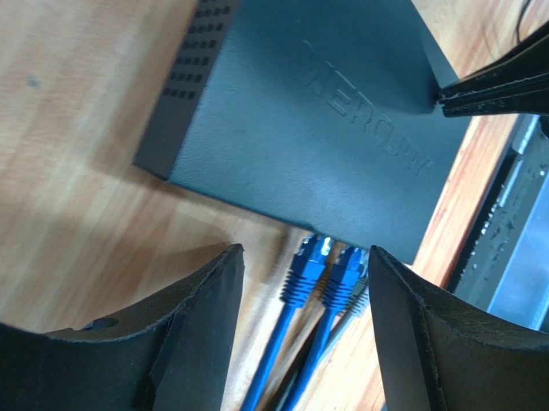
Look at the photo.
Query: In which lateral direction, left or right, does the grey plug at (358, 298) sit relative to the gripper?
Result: right
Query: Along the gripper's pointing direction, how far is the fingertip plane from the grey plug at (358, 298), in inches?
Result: 0.6 in
